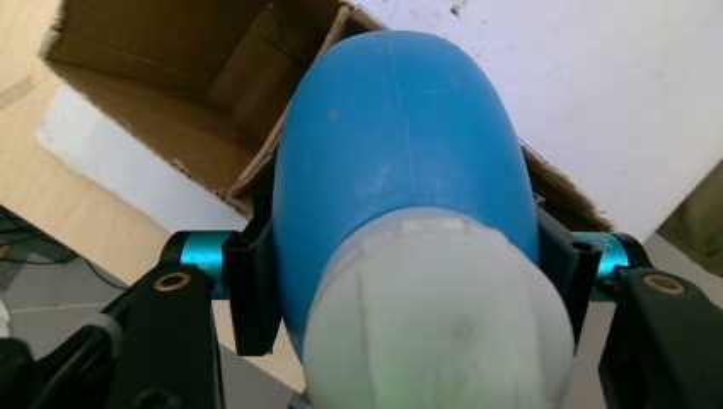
Is the camera closer to pixel (196, 242) than to pixel (633, 130)? Answer: Yes
Is the camera closer to pixel (138, 159) than to pixel (370, 72)? Answer: No
camera to pixel (278, 70) distance pls Answer: ~30.8 cm
What's the length of the vector from pixel (633, 130) to pixel (577, 126)? Answer: ~4.7 cm
What is the distance between the camera and pixel (577, 126)? Answer: ~31.1 cm
Need depth of pixel (640, 38) from the camera. Answer: ~29.5 cm
How much distance lies between pixel (640, 38) and pixel (278, 70), point to point? Answer: ~29.4 cm
I'm wondering how far pixel (196, 242) is from pixel (138, 159). Answer: ~29.6 cm
